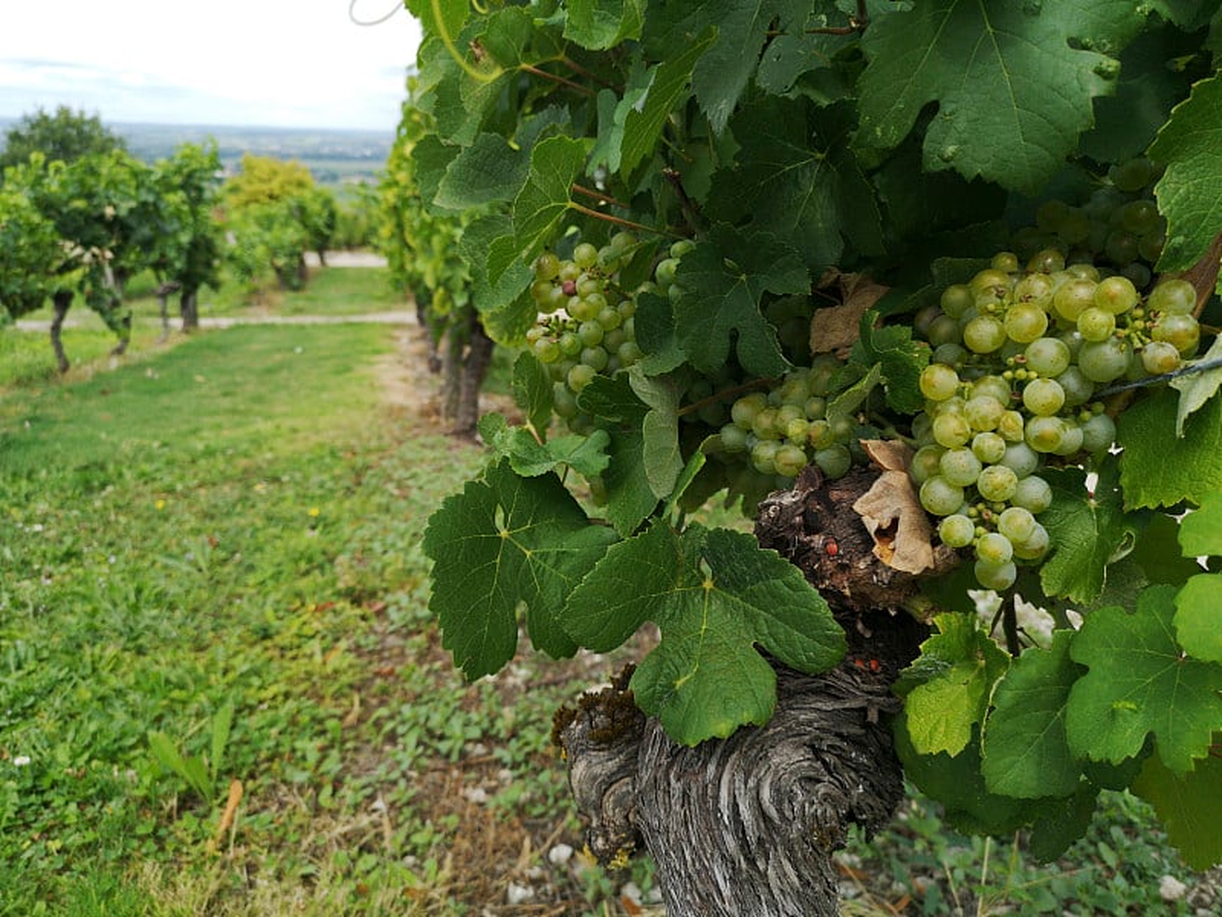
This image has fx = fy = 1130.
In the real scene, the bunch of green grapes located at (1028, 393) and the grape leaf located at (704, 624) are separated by 0.18 meters, point to point.
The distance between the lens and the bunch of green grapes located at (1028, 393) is 0.49 meters.
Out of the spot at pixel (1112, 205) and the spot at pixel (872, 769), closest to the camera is the spot at pixel (1112, 205).
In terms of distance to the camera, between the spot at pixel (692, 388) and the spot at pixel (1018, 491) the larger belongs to the spot at pixel (692, 388).
